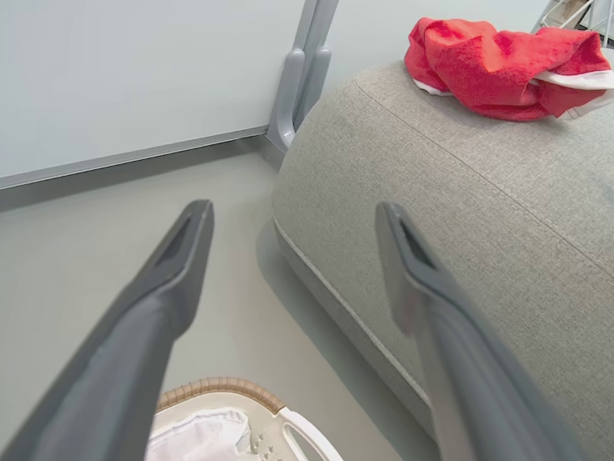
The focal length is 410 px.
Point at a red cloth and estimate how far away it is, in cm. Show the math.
Location: (524, 77)
Edge pixels: (508, 119), (516, 32)
Span in pixels = √((516 - 508)² + (119 - 32)²) = 87 px
Real span ≈ 7.8 cm
Depth = focal length × real span / span in pixels = 410 × 7.8 / 87 = 36.8 cm
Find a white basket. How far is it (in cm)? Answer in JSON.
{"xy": [276, 423], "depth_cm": 33.1}
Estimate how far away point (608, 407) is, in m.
0.284
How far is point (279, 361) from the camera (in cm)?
51.9
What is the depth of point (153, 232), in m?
0.616
